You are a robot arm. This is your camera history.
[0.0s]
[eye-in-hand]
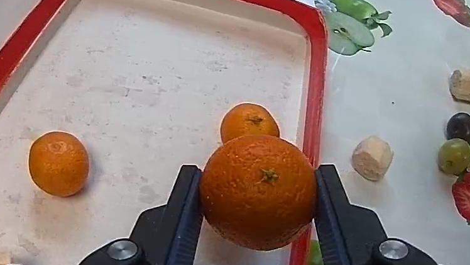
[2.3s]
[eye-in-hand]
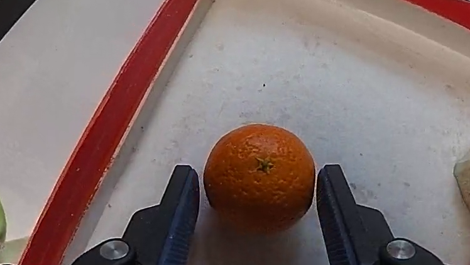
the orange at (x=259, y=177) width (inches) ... 1.3
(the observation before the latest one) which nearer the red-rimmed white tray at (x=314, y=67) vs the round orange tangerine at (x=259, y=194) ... round orange tangerine
